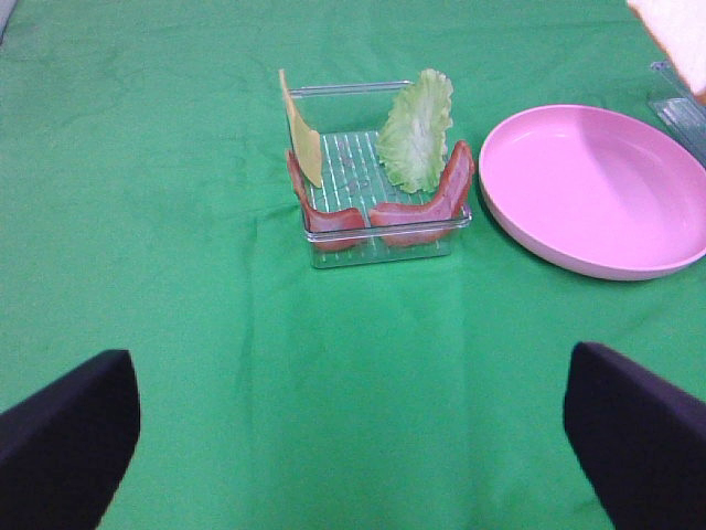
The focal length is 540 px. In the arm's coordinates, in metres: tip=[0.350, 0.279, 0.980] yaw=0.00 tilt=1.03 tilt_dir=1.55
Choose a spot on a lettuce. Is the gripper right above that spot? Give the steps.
Lettuce: at (410, 146)
Spot straight below the gripper: below the picture
Offset right in the picture ≈ 0.068 m
Offset up in the picture ≈ 0.326 m
Picture right, in the arm's axes = (cos(yaw), sin(yaw)) = (cos(0.00), sin(0.00)) = (1.000, 0.000)
Picture up, in the arm's axes = (-sin(yaw), cos(yaw)) = (0.000, 1.000)
Move = offset right · picture right + offset up · picture up = 0.068 · (1.000, 0.000) + 0.326 · (0.000, 1.000) = (0.068, 0.326) m
Target = tip + move = (0.350, 0.279) + (0.068, 0.326) = (0.418, 0.605) m
Distance to move = √(0.068² + 0.326²) = 0.333 m
Lined up (within 0.02 m)? 0.333 ≥ 0.02, so no
